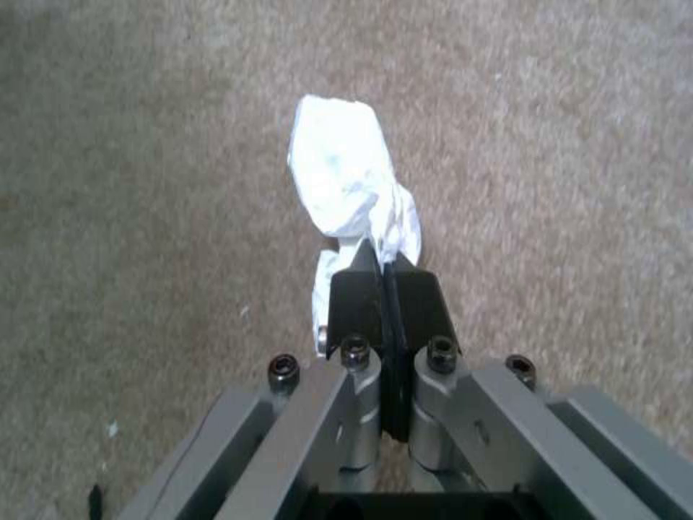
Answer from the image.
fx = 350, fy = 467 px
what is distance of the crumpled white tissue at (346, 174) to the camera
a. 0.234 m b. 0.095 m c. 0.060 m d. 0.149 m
d.
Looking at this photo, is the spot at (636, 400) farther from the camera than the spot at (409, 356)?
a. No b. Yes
b.
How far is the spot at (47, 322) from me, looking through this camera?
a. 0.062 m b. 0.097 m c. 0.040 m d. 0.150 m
d.
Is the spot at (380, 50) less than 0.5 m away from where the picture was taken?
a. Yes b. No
a.
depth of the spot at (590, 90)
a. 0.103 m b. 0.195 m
b.
